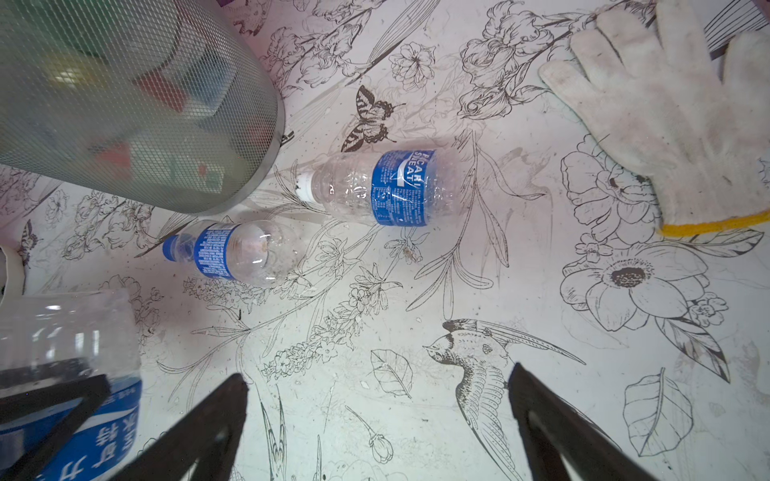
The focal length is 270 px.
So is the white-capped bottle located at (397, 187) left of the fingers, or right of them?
Right, judging by the image.
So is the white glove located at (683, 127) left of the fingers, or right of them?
Right, judging by the image.
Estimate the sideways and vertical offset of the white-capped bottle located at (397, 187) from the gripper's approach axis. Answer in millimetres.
Move the gripper 14 millimetres right and 21 millimetres up.
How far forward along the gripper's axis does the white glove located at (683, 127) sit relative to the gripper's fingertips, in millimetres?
181 millimetres more.
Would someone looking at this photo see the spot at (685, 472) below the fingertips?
Yes.
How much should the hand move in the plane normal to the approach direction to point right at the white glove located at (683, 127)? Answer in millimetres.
The in-plane displacement from the gripper axis to the white glove located at (683, 127) amounts to 255 millimetres right and 62 millimetres up.
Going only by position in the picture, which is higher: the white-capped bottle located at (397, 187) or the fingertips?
The white-capped bottle located at (397, 187) is higher in the picture.
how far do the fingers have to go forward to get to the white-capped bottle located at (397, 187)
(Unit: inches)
6 inches forward.
